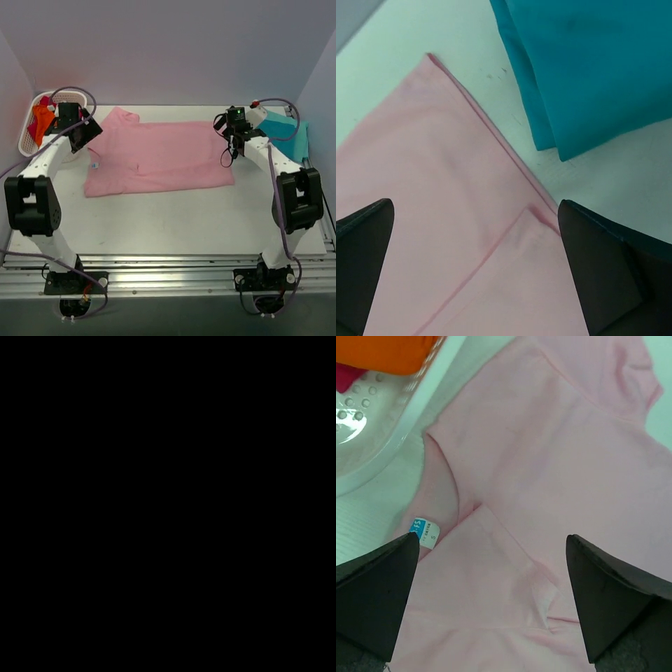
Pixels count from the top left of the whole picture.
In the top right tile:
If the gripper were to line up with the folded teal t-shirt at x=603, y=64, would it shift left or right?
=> Confirmed: right.
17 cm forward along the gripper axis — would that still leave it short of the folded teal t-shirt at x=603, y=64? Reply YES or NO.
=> NO
